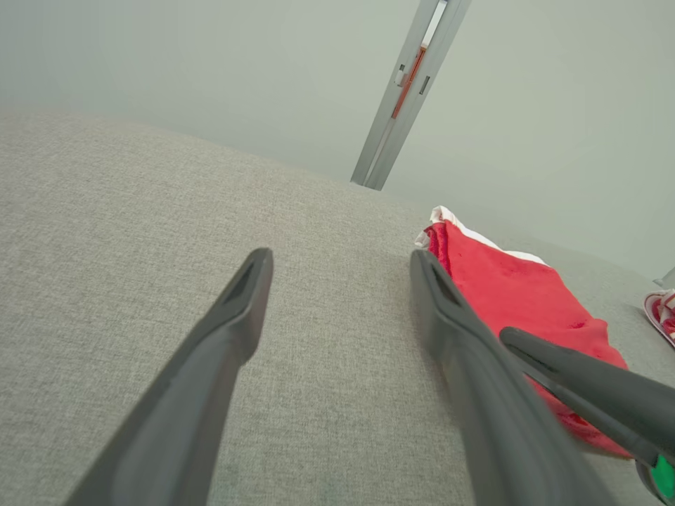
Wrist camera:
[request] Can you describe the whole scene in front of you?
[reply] I'm looking across a surface covered in grey fabric, with a plain pale wall and a slotted metal post behind it. A piece of red and white cloth lies on the right, with part of another red and white item at the right edge. Grey gripper fingers reach in from the bottom, and another dark grey arm-like part comes in from the right.
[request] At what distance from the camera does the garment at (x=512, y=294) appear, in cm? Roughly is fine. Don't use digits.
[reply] twenty-seven centimetres
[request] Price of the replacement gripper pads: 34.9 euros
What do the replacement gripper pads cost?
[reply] The replacement gripper pads cost 34.9 euros.
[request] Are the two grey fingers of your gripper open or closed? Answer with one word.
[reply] Open
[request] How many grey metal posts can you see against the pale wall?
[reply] I can see one grey metal post against the wall.
